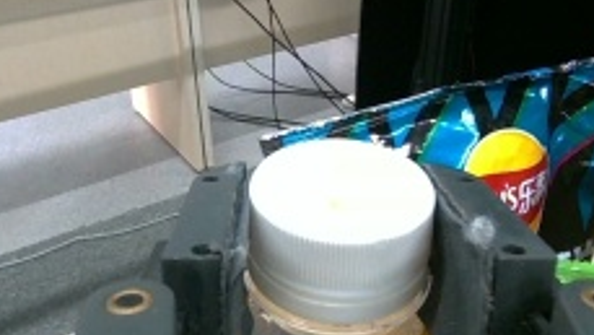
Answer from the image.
Distance from the point at 9,255 to the point at 149,312 (centimetres)?
Answer:
Around 150 cm.
What's the depth to the point at 9,255 (centimetres)?
Answer:
Roughly 138 cm.
Could you tell me how far apart the point at 359,248 and the point at 252,48 really are (centimetres)?
Answer:
Somewhere around 160 cm.
Distance of the point at 47,172 from camera < 100 cm? Return a boolean.
Answer:
false
